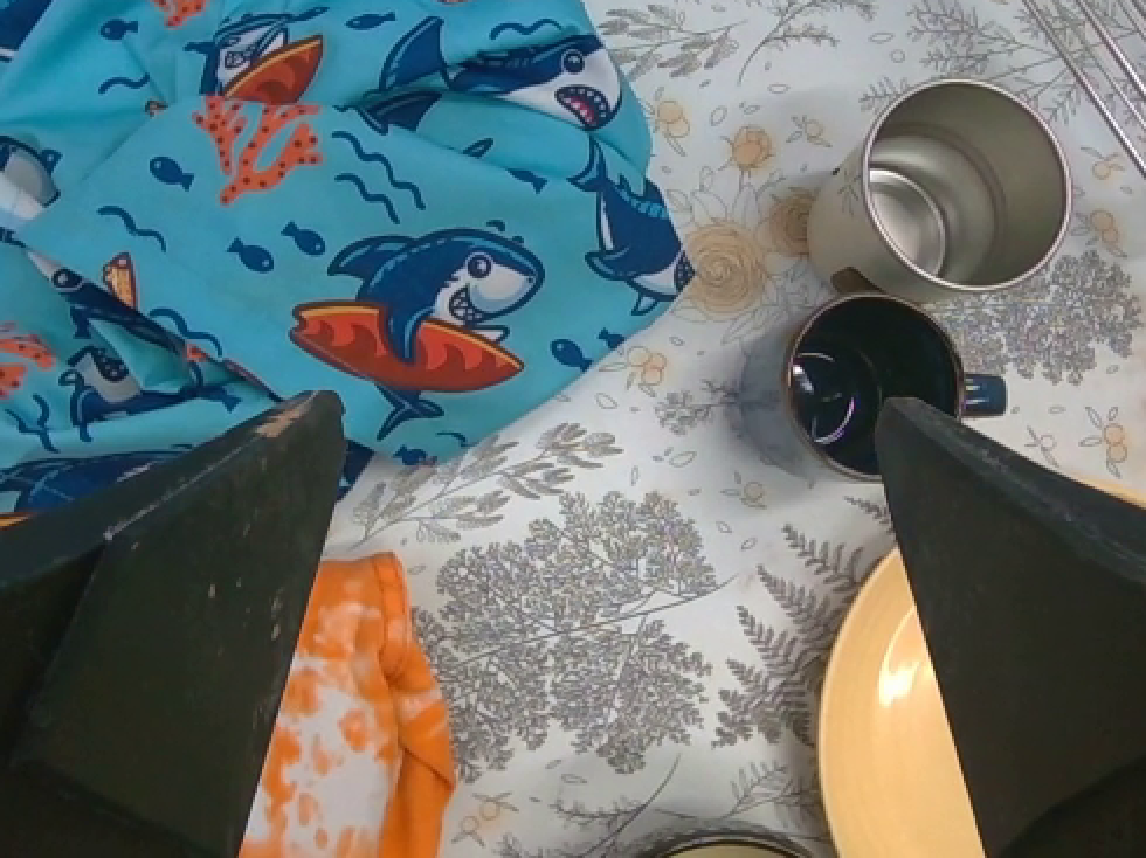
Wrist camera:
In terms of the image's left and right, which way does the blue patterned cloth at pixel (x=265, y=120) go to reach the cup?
right
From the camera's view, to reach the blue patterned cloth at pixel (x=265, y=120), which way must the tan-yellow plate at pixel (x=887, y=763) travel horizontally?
left
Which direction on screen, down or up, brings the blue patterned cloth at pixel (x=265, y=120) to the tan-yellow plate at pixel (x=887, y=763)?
down
